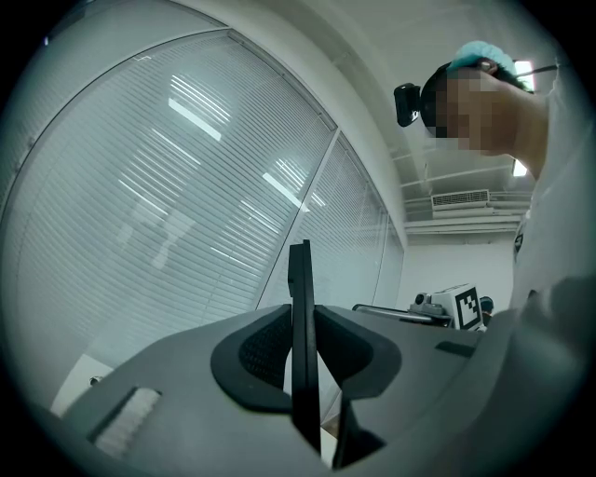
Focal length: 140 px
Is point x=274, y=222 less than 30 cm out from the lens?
nope

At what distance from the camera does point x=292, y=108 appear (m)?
Roughly 0.611 m from the viewpoint.

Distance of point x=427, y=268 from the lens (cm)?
It's roughly 165.5 cm from the lens.

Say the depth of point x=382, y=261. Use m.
1.216 m from the camera.

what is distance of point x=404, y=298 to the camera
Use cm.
164.0 cm or so.

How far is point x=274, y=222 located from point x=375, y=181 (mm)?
About 1131 mm.

